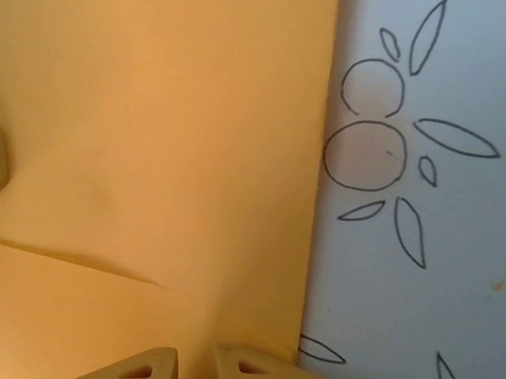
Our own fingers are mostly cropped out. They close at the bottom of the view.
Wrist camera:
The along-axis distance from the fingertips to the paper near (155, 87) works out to 2.6 cm.
